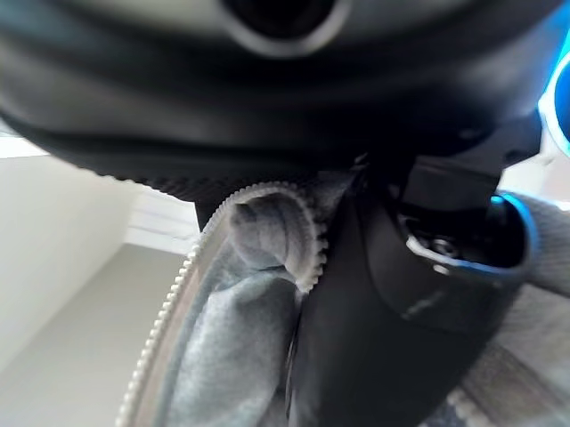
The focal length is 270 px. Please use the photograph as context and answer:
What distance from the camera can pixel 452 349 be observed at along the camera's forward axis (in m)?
0.06

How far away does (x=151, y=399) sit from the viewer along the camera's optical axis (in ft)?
0.25

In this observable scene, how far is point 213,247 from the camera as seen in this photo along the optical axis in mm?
75

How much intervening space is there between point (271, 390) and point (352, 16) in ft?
0.34

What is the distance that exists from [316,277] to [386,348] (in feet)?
0.08

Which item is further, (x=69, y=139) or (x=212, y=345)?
(x=212, y=345)

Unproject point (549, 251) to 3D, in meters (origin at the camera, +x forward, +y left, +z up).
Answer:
(0.065, -0.061, -0.007)

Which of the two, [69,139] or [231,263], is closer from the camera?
[69,139]

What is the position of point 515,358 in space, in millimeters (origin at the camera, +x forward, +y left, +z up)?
(64, -52, -32)

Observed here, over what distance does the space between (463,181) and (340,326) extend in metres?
0.05

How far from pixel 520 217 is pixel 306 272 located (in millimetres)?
51

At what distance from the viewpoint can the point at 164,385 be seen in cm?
7.8

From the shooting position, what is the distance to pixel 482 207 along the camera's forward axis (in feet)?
0.21

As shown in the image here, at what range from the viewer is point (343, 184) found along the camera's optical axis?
69mm

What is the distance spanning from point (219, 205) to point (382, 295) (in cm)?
4.8

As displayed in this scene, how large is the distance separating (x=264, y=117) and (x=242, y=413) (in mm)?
88

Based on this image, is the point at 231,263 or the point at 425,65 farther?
the point at 231,263

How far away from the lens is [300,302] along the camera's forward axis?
3.46 inches

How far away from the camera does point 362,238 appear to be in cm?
6.2

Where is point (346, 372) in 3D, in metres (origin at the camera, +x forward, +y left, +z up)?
(0.072, -0.013, -0.040)

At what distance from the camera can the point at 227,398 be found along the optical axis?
3.31 inches
